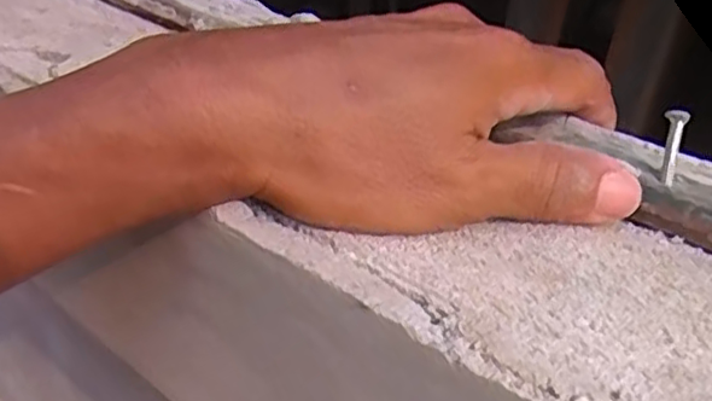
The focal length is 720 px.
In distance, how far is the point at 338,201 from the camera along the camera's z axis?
0.186m

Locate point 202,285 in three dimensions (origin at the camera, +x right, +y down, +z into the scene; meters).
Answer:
(-0.046, 0.025, 0.214)

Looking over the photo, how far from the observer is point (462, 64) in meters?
0.197

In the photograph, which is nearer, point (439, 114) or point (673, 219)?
point (439, 114)

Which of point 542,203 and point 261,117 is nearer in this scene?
point 261,117

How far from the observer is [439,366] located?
0.159 metres

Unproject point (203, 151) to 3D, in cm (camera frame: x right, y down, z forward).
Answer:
(-3.8, -1.2, 17.8)

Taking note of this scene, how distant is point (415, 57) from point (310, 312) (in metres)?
0.073

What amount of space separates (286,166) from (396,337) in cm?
5.2

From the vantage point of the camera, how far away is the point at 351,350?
0.583ft

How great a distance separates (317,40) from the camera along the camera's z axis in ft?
0.636

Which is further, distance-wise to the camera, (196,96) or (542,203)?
(542,203)

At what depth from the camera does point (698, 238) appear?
0.679 ft

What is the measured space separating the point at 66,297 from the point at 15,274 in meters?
0.092

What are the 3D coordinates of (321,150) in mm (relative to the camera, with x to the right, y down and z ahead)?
(-9, -13, 183)

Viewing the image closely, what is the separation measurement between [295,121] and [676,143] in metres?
0.117

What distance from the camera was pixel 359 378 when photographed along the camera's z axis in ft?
0.590

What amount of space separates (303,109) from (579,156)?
81mm

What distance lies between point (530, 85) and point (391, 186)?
0.056 m

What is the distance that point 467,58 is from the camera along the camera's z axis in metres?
0.199

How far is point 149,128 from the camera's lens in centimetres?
17.5
